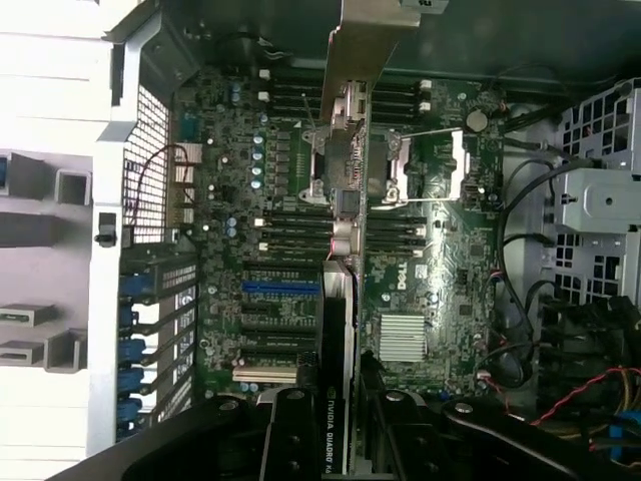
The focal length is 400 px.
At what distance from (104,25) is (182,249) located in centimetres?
18.4

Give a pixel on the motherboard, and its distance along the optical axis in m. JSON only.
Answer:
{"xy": [430, 260], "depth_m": 0.379}

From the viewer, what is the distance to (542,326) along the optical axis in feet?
1.115

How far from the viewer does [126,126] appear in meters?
0.230

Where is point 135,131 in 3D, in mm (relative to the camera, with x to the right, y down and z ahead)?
(-123, -76, 263)

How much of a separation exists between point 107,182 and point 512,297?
33.8 cm

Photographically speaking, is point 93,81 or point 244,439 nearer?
point 244,439

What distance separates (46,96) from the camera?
1.246ft

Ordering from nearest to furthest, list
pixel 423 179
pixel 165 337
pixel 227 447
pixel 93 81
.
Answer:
pixel 227 447, pixel 93 81, pixel 165 337, pixel 423 179

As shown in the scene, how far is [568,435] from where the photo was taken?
0.977 ft

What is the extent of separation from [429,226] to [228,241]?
0.628 ft

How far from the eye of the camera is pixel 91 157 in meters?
0.379

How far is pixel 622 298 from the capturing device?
296 millimetres

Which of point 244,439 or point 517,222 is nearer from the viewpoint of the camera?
point 244,439

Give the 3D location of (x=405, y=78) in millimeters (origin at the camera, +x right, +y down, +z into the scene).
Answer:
(81, -157, 370)

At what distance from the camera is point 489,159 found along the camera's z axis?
378mm

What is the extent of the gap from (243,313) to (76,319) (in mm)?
170

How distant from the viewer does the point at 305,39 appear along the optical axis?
0.317 m
